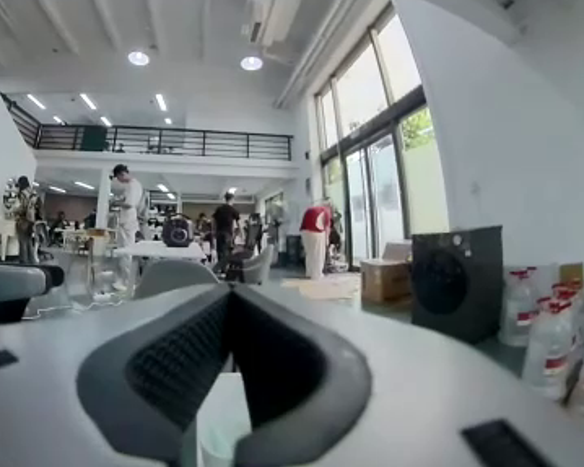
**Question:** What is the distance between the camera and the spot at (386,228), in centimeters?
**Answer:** ~439.0 centimeters.

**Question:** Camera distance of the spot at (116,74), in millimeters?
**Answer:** ~4631 millimeters.

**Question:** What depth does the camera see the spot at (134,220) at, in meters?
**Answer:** ~3.035 meters.

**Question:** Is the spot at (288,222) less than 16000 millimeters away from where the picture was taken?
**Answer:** Yes.

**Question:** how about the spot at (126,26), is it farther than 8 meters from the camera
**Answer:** No.

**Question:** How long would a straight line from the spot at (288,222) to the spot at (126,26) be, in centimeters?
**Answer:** ~705.7 centimeters.

